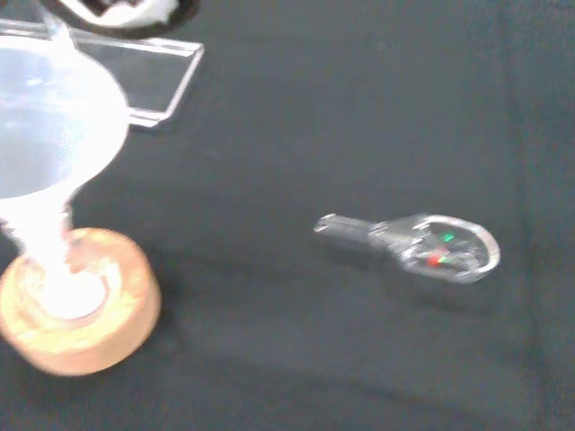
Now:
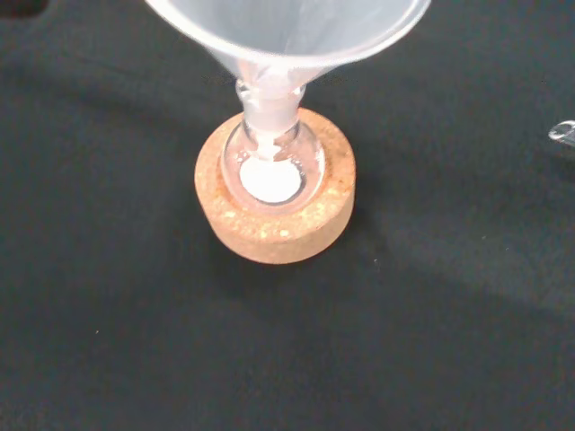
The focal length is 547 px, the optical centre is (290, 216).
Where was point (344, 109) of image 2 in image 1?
[151, 226]
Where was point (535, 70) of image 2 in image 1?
[308, 177]
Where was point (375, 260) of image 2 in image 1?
[177, 356]
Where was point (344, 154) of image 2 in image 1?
[136, 265]
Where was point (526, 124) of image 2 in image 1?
[302, 221]
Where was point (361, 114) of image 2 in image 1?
[166, 229]
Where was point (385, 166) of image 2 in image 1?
[187, 271]
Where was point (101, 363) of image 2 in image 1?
out of view
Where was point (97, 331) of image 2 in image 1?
out of view
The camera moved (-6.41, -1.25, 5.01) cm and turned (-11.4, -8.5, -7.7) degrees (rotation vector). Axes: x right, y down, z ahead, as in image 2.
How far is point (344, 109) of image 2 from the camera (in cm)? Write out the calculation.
Same point in image 1: (151, 226)
Lens distortion: small
With the camera's turn undone = (151, 226) rotated by (11.4, 8.5, 7.7) degrees = (240, 104)
Shift in x = 240 - 344 = -104 px
Pixels from centre = 240 - 290 = -50 px
Depth = (focal length * move right - pixels from centre * move ahead) / shift = (547 * (-6.41) - (-50) * 5.01) / (-104) = (-3506.27 - (-250.5)) / (-104) = -3255.77 / (-104) = 31.3 cm
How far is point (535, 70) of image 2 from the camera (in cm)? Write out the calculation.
Same point in image 1: (308, 177)
Lens distortion: small
With the camera's turn undone = (308, 177) rotated by (11.4, 8.5, 7.7) degrees = (405, 72)
Shift in x = 405 - 535 = -130 px
Pixels from centre = 405 - 290 = 115 px
Depth = (focal length * move right - pixels from centre * move ahead) / shift = (547 * (-6.41) - 115 * 5.01) / (-130) = (-3506.27 - 576.15) / (-130) = -4082.42 / (-130) = 31.4 cm
